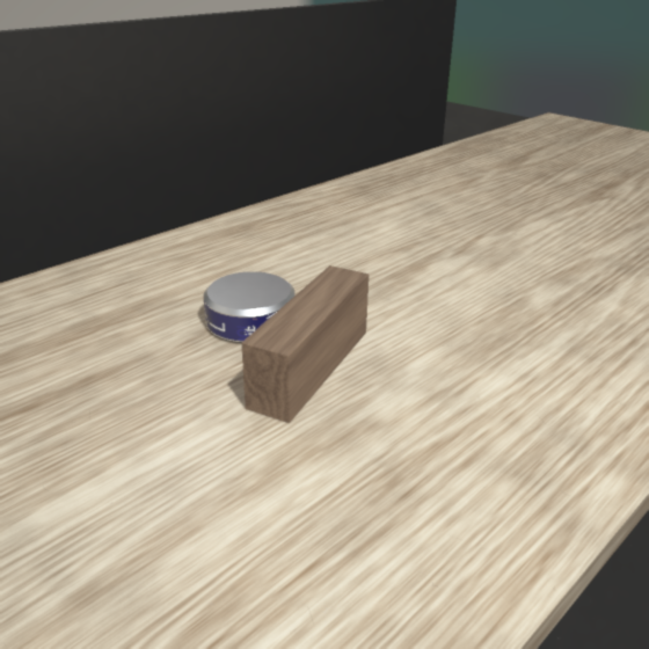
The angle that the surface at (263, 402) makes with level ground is 90 deg.
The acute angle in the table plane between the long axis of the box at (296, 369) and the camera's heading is 26 deg.
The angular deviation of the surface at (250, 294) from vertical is 90 deg.
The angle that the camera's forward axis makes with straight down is 60 deg.
